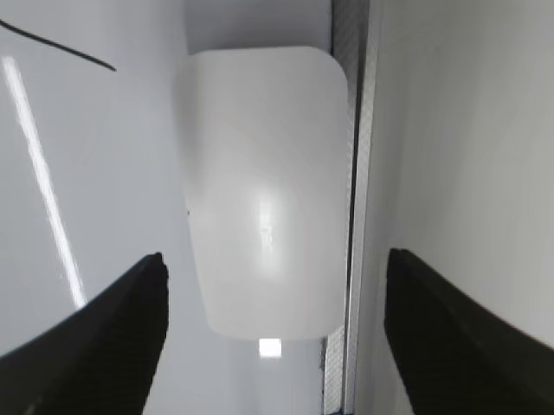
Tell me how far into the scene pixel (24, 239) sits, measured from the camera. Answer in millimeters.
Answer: About 219 mm.
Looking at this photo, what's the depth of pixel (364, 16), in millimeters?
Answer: About 166 mm.
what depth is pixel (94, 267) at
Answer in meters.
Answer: About 0.224 m.
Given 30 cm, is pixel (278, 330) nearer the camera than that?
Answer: Yes.
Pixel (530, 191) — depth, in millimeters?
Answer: About 201 mm.
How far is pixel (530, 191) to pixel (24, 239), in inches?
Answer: About 9.8 in.
